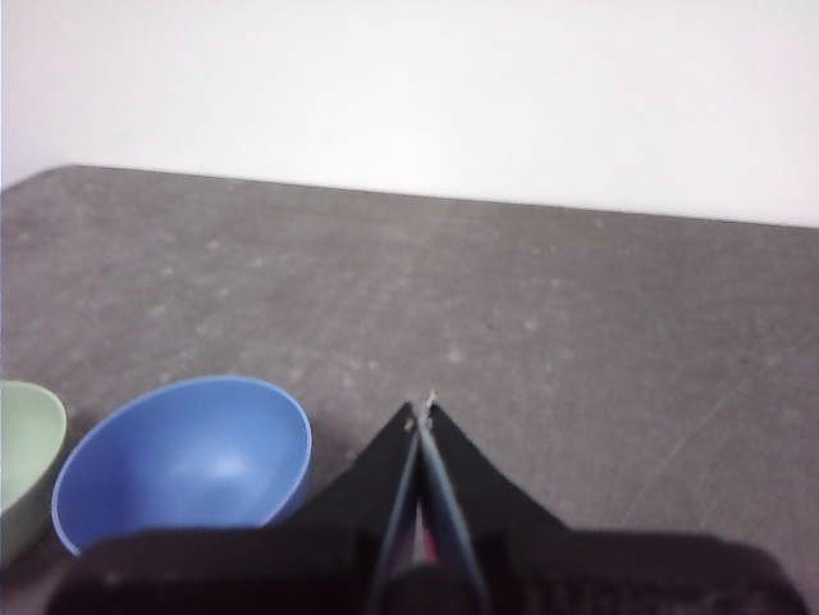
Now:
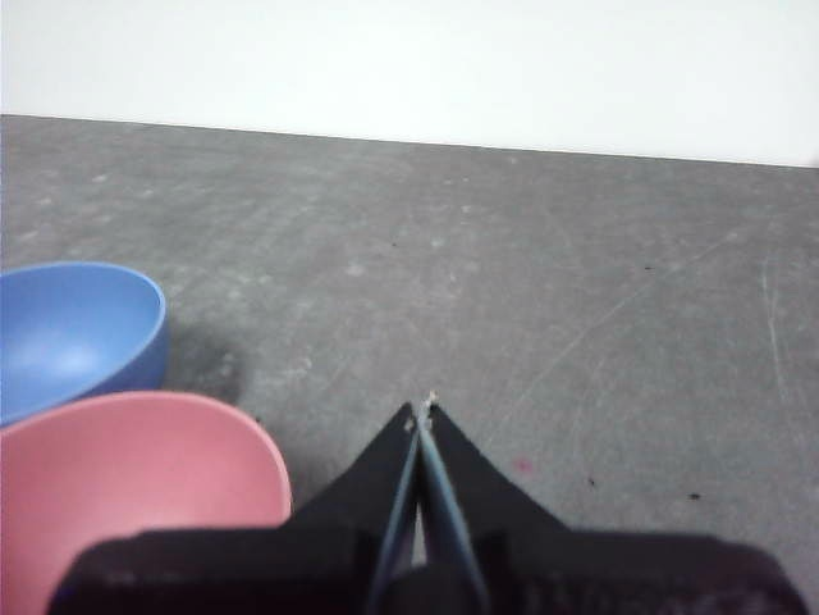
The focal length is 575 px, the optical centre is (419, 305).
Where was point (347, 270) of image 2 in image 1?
[448, 357]
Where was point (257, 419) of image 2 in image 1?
hidden
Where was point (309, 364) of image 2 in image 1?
hidden
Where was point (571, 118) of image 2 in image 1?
[658, 181]
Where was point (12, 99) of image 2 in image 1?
[123, 153]
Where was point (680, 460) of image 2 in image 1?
hidden
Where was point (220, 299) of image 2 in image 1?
[336, 387]
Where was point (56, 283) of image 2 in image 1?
[210, 394]
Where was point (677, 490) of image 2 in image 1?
out of view
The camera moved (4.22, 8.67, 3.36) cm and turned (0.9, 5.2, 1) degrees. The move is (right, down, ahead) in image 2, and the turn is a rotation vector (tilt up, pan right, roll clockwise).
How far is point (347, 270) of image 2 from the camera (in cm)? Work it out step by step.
In image 1: (448, 357)
Lens distortion: small
Without the rotation = (448, 357) rotated by (-0.9, -5.2, -1) degrees = (397, 366)
Parallax in y = 366 - 270 = 96 px
Pixels from centre = 366 - 305 = 61 px
Depth = (focal length · move down - pixels from centre · move ahead) / parallax = (575 · 8.67 - 61 · 3.36) / 96 = (4985.25 - 204.96) / 96 = 4780.29 / 96 = 49.8 cm
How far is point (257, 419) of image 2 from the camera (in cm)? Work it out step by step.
In image 1: hidden, so can't triangulate
Depth by eye ≈ 35.3 cm
